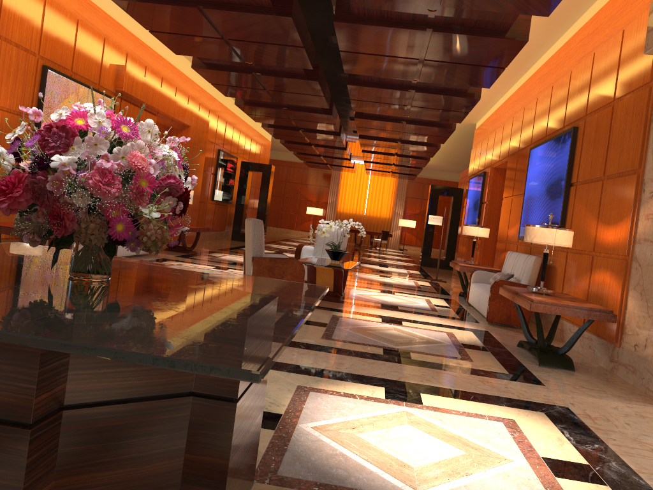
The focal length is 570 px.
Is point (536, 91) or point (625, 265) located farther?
point (536, 91)

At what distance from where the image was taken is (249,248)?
609cm

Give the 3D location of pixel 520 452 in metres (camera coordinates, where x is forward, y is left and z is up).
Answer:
(2.92, -1.00, -1.19)

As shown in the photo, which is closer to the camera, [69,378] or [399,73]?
[69,378]

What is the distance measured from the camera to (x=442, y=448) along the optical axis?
2.84m

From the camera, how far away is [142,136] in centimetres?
189

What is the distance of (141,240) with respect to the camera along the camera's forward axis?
1900mm

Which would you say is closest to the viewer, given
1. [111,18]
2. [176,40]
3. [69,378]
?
[69,378]

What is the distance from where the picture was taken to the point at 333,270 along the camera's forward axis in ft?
23.8

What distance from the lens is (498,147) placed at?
11696 mm

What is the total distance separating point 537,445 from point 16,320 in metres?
2.74

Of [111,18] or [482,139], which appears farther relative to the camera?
[482,139]

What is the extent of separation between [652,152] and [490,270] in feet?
14.1

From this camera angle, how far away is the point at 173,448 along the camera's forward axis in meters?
1.68

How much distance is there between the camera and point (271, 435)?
8.92ft

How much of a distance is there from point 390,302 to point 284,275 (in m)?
2.64

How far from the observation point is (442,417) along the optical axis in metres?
3.31

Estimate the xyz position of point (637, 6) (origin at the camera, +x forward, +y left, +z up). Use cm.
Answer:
(571, -314, 218)

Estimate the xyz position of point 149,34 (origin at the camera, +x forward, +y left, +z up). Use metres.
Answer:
(10.58, 3.31, 3.52)

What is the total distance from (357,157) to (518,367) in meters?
22.8

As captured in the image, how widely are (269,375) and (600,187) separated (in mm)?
4211

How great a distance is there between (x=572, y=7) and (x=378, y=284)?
5347 millimetres

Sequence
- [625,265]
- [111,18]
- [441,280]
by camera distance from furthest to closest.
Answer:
1. [441,280]
2. [111,18]
3. [625,265]
